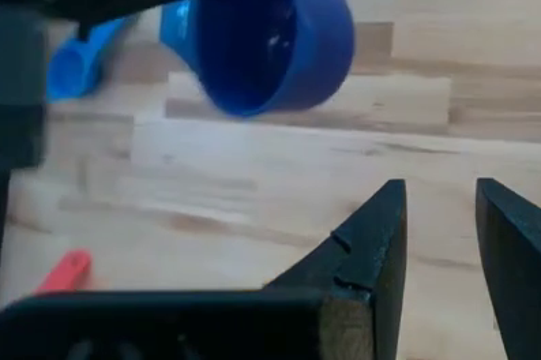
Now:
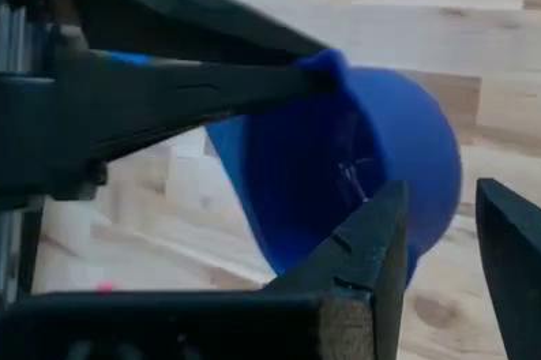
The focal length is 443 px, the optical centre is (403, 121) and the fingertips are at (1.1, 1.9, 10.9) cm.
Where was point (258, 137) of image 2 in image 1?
[206, 22]
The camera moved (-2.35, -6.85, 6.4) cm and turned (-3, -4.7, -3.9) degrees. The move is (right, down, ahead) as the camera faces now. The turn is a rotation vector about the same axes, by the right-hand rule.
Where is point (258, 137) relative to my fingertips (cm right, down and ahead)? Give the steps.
Match in image 1: (206, 22)
Lens distortion: small
Corrected for the turn = (206, 22) rotated by (3, 4.7, 3.9) degrees = (253, -11)
Shift in y = -11 - 137 = -148 px
Pixels from centre = -11 - 121 = -132 px
Depth = (focal length × move down - pixels from centre × move ahead) / shift = (443 × (-6.85) - (-132) × 6.4) / (-148) = (-3034.55 - (-844.8)) / (-148) = -2189.75 / (-148) = 14.8 cm
Right of the camera = (x - centre x) × depth / focal length = (258 - 403) × 14.8 / 443 = -4.8 cm
Down from the camera = (y - centre y) × depth / focal length = (137 - 121) × 14.8 / 443 = 0.5 cm
Offset = (right, down, depth) - fingertips = (-4.8, 0.5, 14.8) - (1.1, 1.9, 10.9) = (-5.9, -1.4, 3.9) cm
Between the fingers? no
